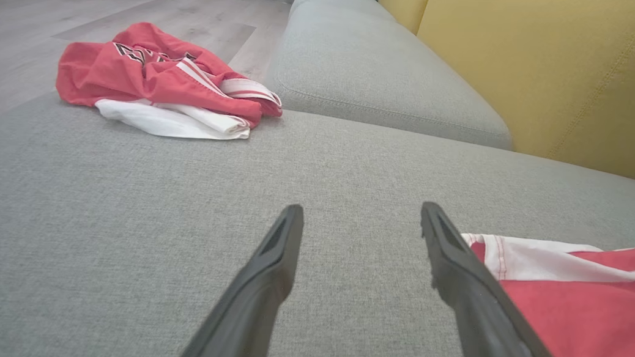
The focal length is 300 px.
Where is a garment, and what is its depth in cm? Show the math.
Location: (147, 68)
Opposite edges: (67, 47), (259, 119)
Apparent span = √((259 - 67)² + (119 - 47)²) = 205 px
Real span ≈ 20.9 cm
Distance from the camera = focal length · real span / apparent span = 300 · 20.9 / 205 = 30.6 cm
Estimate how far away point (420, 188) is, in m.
0.30
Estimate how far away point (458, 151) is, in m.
0.41
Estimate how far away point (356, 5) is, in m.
1.50
